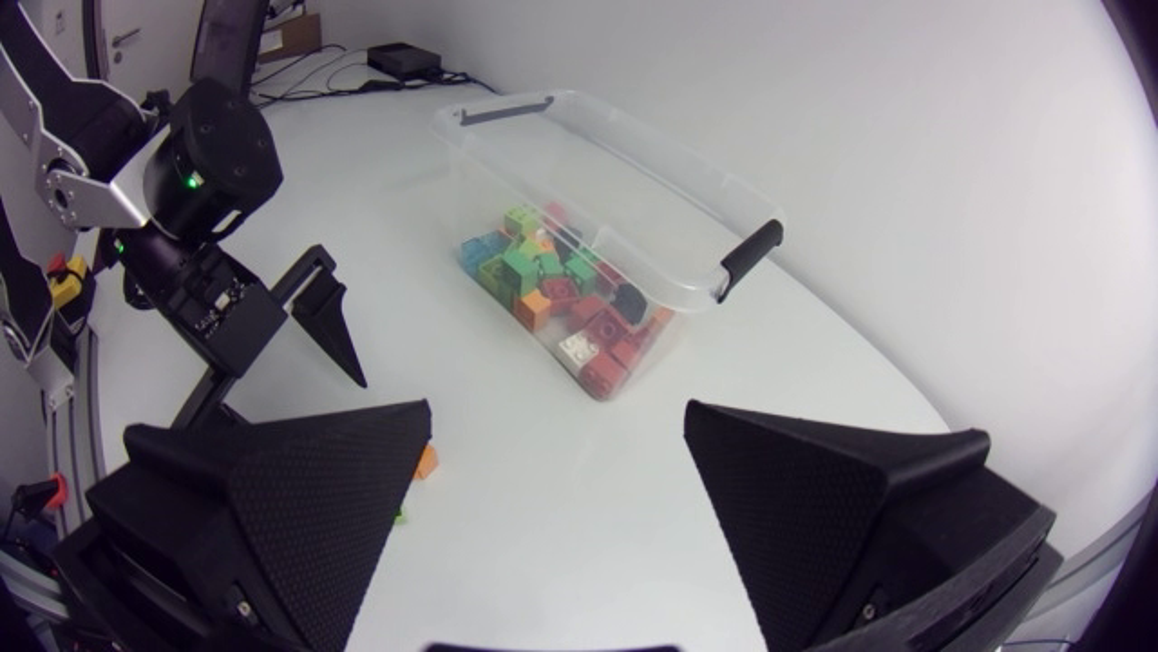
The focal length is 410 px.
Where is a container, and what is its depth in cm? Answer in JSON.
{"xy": [612, 236], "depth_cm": 23.5}
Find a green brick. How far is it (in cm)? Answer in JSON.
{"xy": [581, 272], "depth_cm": 29.0}
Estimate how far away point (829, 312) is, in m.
0.531
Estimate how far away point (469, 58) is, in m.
0.893
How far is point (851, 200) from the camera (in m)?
0.463
